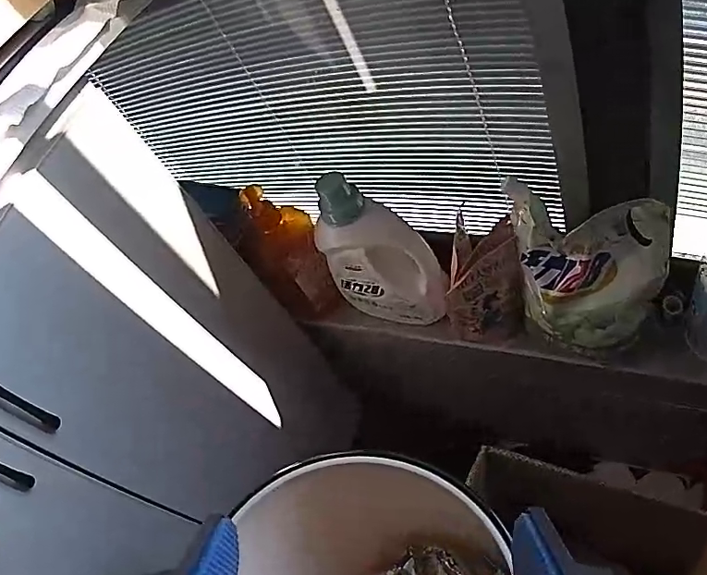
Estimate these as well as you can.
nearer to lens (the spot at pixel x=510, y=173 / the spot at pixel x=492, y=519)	The spot at pixel x=492, y=519
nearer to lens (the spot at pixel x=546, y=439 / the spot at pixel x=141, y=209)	The spot at pixel x=141, y=209
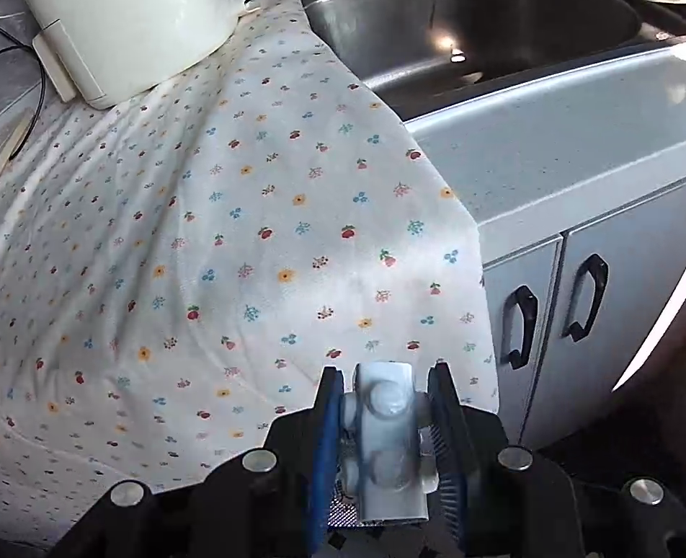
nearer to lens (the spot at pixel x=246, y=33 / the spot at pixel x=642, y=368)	The spot at pixel x=246, y=33
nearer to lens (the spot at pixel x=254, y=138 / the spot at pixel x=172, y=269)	The spot at pixel x=172, y=269
